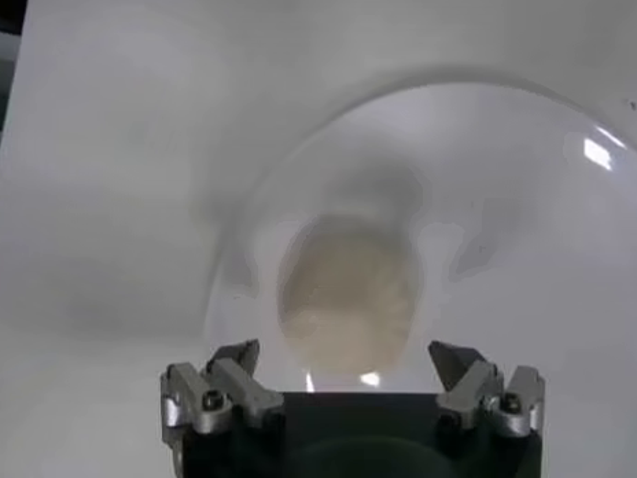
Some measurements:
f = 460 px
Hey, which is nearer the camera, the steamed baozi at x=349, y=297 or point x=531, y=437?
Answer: point x=531, y=437
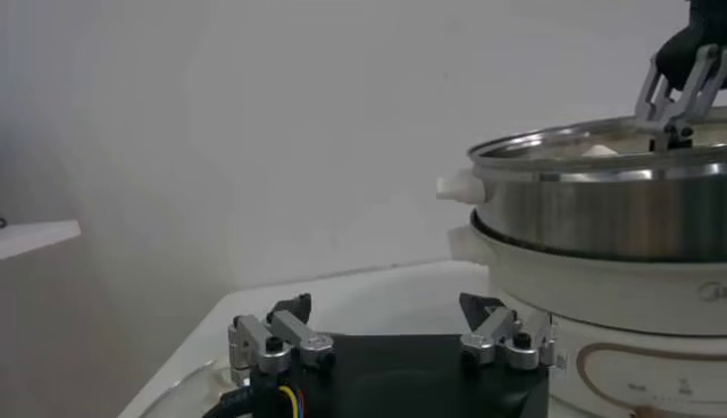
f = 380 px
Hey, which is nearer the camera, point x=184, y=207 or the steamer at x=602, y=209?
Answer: steamer at x=602, y=209
